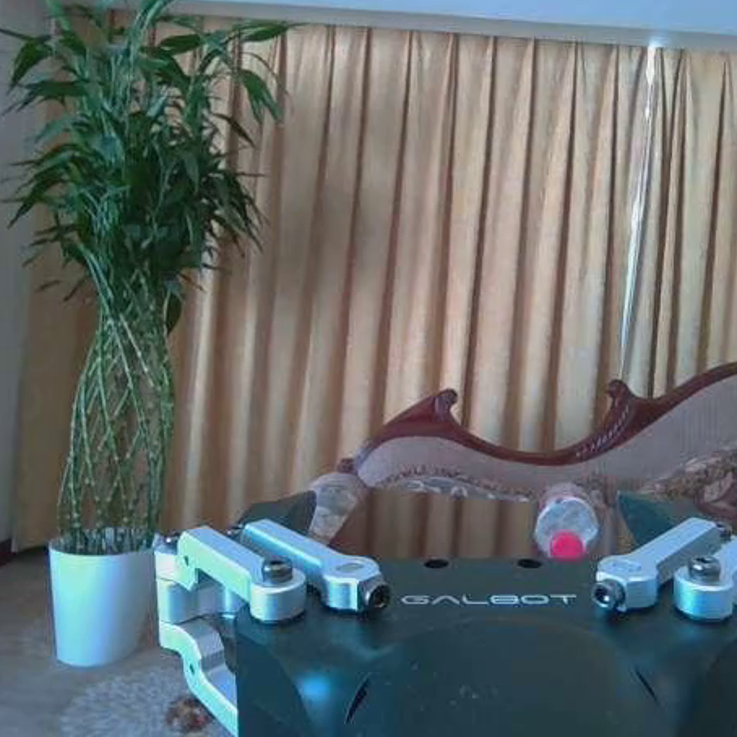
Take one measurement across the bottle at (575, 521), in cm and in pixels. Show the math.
Actual size ≈ 6.5 cm
Edge pixels: (538, 521), (598, 521)
Size in pixels = 598 - 538 = 60 px
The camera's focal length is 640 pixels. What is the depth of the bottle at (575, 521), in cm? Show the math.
Depth = focal length × actual size / size in pixels = 640 × 6.5 / 60 = 69.3 cm
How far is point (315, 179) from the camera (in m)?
2.68
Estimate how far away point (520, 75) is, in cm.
265.7
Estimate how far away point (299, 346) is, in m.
2.69
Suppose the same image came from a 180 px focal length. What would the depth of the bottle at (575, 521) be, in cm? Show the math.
Depth = focal length × actual size / size in pixels = 180 × 6.5 / 60 = 19.5 cm
